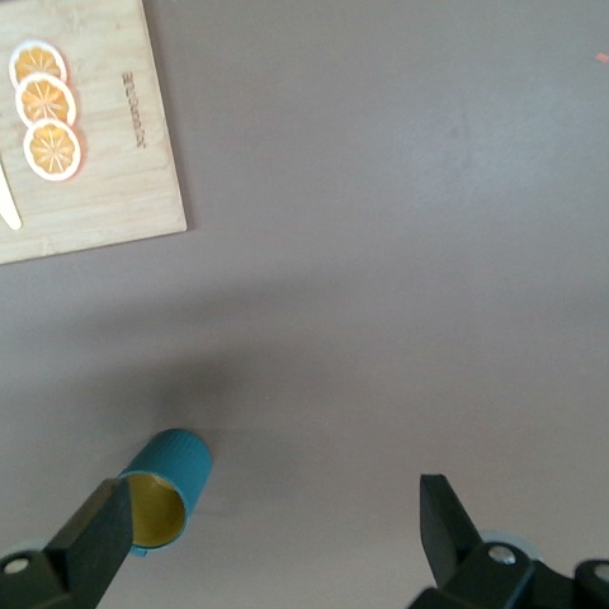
What is the Euclidean distance from the gripper fingertips to the cutting board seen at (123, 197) (cm)? 39.6 centimetres.
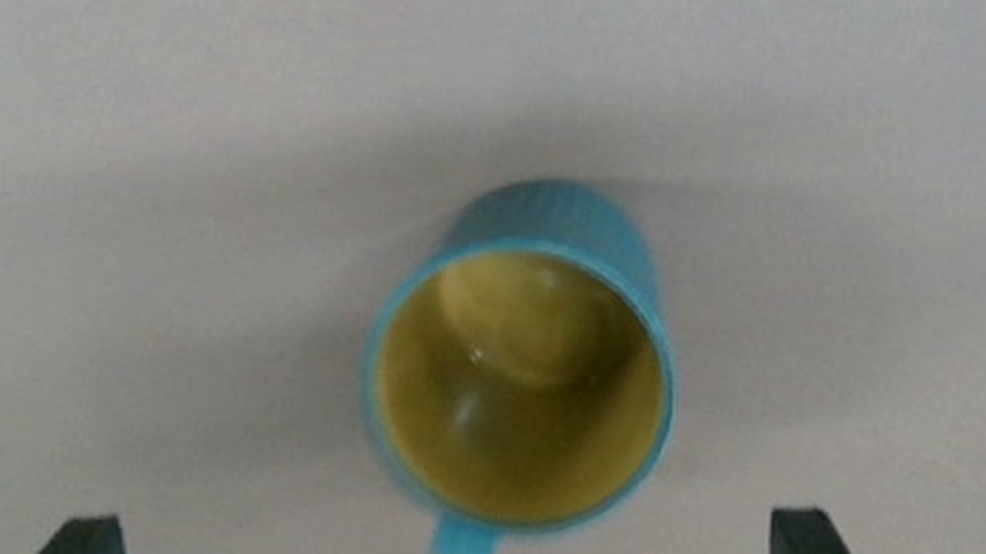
What is the Euclidean distance from the gripper fingertips to the cup (cm)? 21.6 centimetres.
